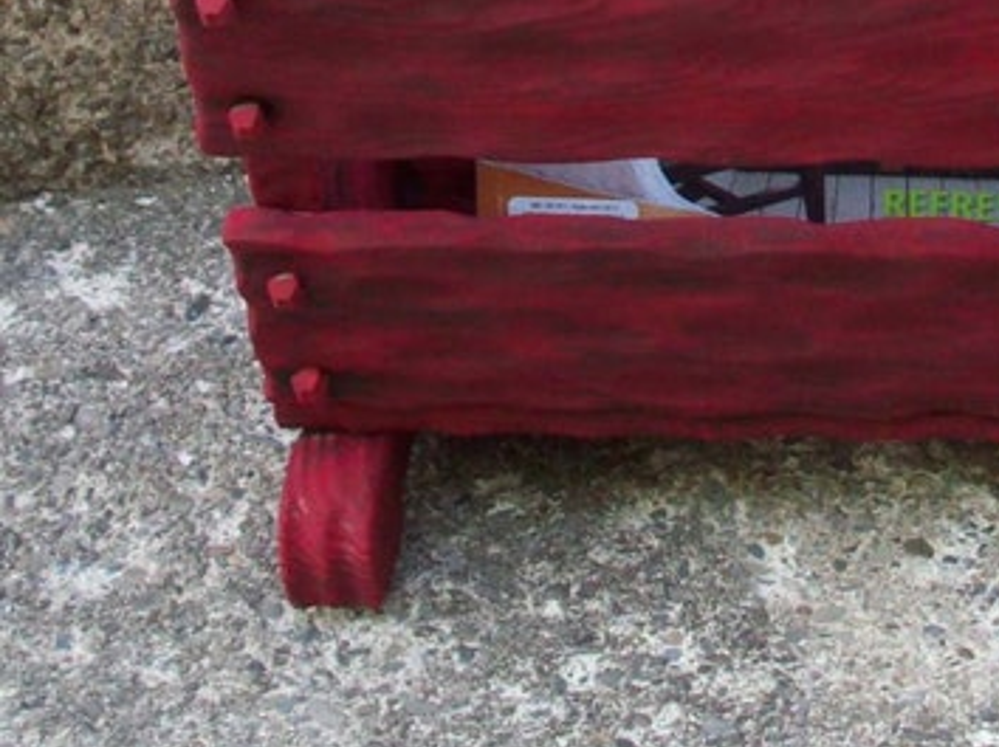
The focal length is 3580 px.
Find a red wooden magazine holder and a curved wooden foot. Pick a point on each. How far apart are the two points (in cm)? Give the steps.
Red wooden magazine holder: pixel (783, 4), depth ≈ 91.3 cm
Curved wooden foot: pixel (342, 517), depth ≈ 100.1 cm
Difference across the image ≈ 19.1 cm
Depth difference = 100.1 - 91.3 = 8.8 cm
Total distance = √(difference across the image² + depth difference²) = √(19.1² + 8.8²) = 21.0 cm
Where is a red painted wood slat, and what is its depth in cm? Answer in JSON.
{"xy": [816, 38], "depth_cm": 91.8}
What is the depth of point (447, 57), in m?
0.92
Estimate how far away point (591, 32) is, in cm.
91.8
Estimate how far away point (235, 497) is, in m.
1.06
